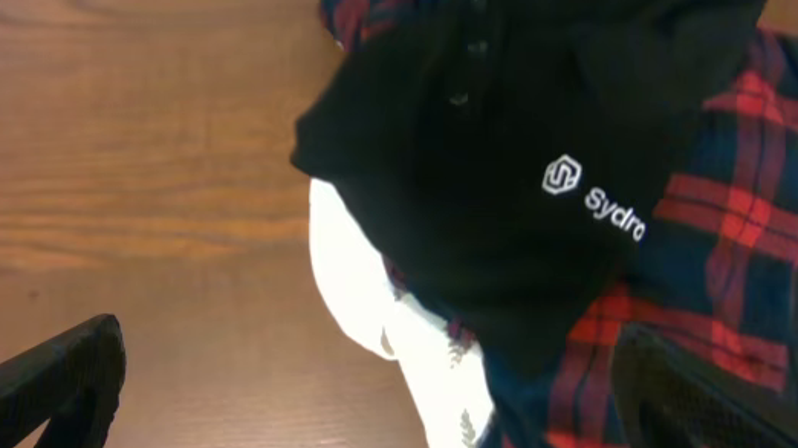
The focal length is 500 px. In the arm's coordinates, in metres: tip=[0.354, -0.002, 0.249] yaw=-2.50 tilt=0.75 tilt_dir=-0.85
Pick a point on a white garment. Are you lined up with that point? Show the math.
White garment: pixel (378, 286)
Spot straight below the gripper: (391, 349)
Offset right in the picture ≈ -0.009 m
Offset up in the picture ≈ 0.040 m
Picture right, in the arm's axes = (cos(yaw), sin(yaw)) = (cos(-2.50), sin(-2.50)) = (-0.801, -0.598)
Picture up, in the arm's axes = (-sin(yaw), cos(yaw)) = (0.598, -0.801)
Move = offset right * picture right + offset up * picture up = -0.009 * (-0.801, -0.598) + 0.040 * (0.598, -0.801) = (0.031, -0.027) m
Target = tip + move = (0.354, -0.002) + (0.031, -0.027) = (0.385, -0.029) m
Distance to move = sqrt(0.031^2 + (-0.027)^2) = 0.041 m
Lined up (within 0.02 m)? 0.041 >= 0.02, so no
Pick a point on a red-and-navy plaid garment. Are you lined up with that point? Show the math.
Red-and-navy plaid garment: pixel (736, 217)
Spot straight below the gripper: (391, 349)
Offset right in the picture ≈ 0.190 m
Offset up in the picture ≈ 0.070 m
Picture right, in the arm's axes = (cos(yaw), sin(yaw)) = (cos(-2.50), sin(-2.50)) = (-0.801, -0.598)
Picture up, in the arm's axes = (-sin(yaw), cos(yaw)) = (0.598, -0.801)
Move = offset right * picture right + offset up * picture up = 0.190 * (-0.801, -0.598) + 0.070 * (0.598, -0.801) = (-0.110, -0.170) m
Target = tip + move = (0.354, -0.002) + (-0.110, -0.170) = (0.244, -0.172) m
Distance to move = sqrt((-0.110)^2 + (-0.170)^2) = 0.202 m
Lined up (within 0.02 m)? 0.202 >= 0.02, so no
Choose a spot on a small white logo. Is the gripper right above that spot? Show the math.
Small white logo: pixel (596, 199)
Spot straight below the gripper: (391, 349)
Offset right in the picture ≈ 0.113 m
Offset up in the picture ≈ 0.079 m
Picture right, in the arm's axes = (cos(yaw), sin(yaw)) = (cos(-2.50), sin(-2.50)) = (-0.801, -0.598)
Picture up, in the arm's axes = (-sin(yaw), cos(yaw)) = (0.598, -0.801)
Move = offset right * picture right + offset up * picture up = 0.113 * (-0.801, -0.598) + 0.079 * (0.598, -0.801) = (-0.043, -0.131) m
Target = tip + move = (0.354, -0.002) + (-0.043, -0.131) = (0.311, -0.133) m
Distance to move = sqrt((-0.043)^2 + (-0.131)^2) = 0.138 m
Lined up (within 0.02 m)? 0.138 >= 0.02, so no
